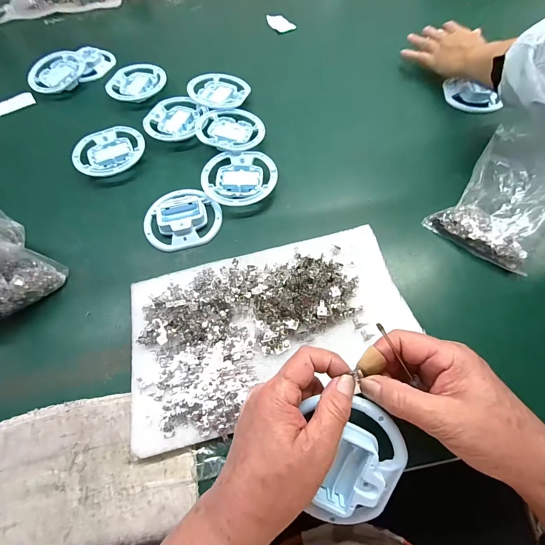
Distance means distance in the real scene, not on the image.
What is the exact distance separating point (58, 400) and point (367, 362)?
31.7cm

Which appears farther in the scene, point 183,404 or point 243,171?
point 243,171

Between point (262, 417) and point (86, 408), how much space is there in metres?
0.209

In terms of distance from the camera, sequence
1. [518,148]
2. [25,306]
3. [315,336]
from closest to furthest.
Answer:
[315,336], [25,306], [518,148]

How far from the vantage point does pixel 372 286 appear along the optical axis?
35.1 cm

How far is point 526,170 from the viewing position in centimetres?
39.0

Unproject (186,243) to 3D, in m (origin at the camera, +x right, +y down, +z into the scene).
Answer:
(-0.113, -0.039, 0.397)

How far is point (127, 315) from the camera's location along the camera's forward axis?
1.146 feet

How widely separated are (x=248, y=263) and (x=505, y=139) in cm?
41.3

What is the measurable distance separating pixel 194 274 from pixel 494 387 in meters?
0.301

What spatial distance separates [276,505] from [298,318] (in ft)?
0.553

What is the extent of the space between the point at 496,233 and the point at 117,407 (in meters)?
0.476

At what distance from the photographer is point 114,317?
351mm

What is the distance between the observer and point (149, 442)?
0.275m

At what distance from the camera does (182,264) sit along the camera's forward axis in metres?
0.386

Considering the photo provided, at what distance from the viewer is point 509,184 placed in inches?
15.21

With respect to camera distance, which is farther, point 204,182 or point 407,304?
point 204,182

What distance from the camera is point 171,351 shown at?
0.320 m

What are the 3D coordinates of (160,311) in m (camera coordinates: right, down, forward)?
(-0.123, 0.043, 0.329)

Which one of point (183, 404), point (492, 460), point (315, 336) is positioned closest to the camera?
point (492, 460)

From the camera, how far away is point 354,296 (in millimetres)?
344

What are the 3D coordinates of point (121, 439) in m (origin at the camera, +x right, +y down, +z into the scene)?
(-0.146, 0.160, 0.288)
